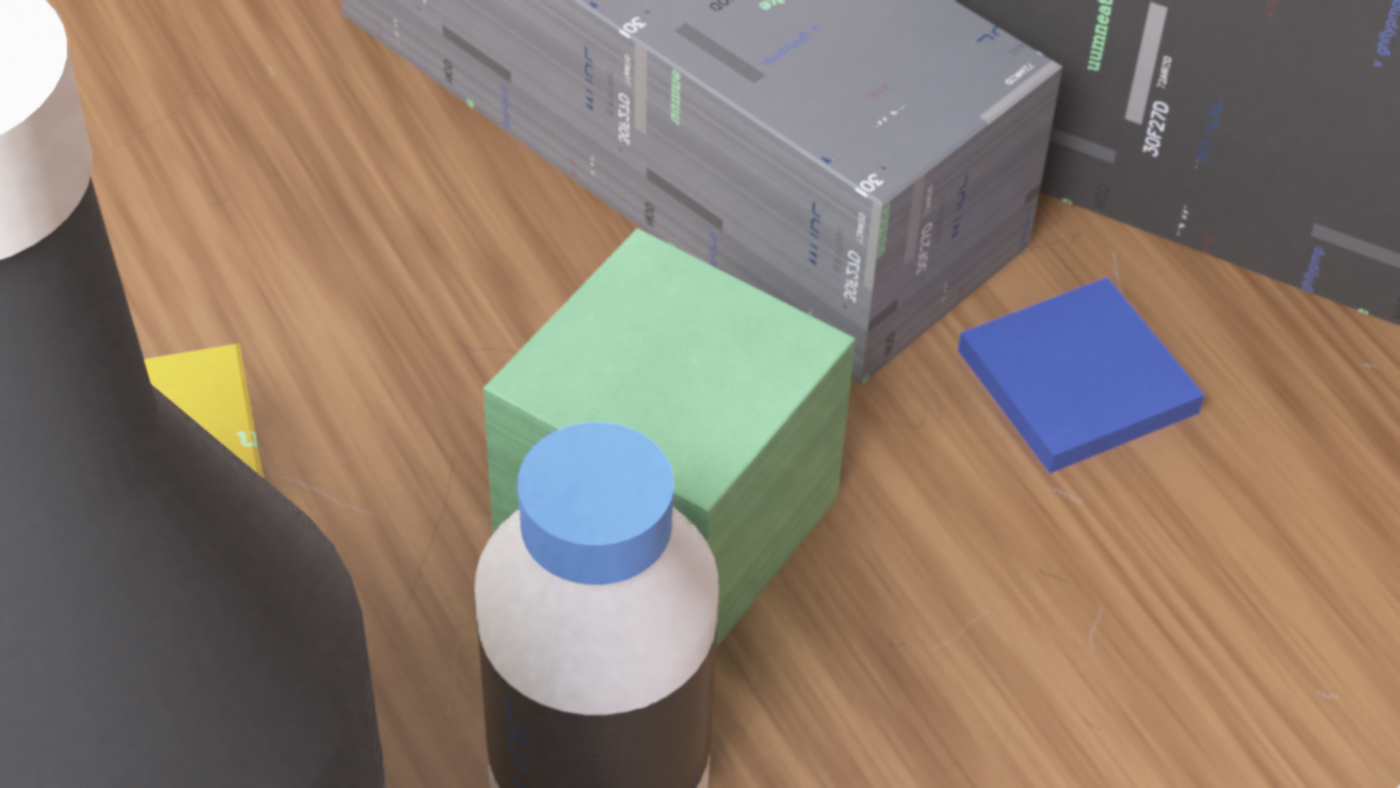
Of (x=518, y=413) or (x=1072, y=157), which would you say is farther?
(x=1072, y=157)

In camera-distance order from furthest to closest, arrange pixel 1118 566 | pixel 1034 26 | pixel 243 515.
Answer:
pixel 1034 26, pixel 1118 566, pixel 243 515

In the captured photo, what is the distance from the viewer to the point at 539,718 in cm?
49.6

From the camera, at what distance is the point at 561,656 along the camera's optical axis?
0.481 m

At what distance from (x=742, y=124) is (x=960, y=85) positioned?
5.5 centimetres

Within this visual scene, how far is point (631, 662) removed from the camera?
1.581 ft

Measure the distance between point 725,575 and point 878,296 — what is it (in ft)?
0.297

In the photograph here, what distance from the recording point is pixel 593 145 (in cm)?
65.8

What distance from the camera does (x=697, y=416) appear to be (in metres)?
0.545

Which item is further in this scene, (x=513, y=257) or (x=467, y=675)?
(x=513, y=257)

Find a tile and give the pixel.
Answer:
(1079, 374)

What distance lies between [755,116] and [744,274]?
5.6 cm

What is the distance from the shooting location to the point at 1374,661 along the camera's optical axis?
1.906 ft

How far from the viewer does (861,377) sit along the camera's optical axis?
62.9 centimetres

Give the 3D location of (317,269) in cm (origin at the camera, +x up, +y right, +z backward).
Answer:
(3.3, -10.2, -65.3)

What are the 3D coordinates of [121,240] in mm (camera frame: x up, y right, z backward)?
(41, -155, -658)

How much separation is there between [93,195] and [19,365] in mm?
21

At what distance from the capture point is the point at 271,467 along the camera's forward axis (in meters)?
0.610
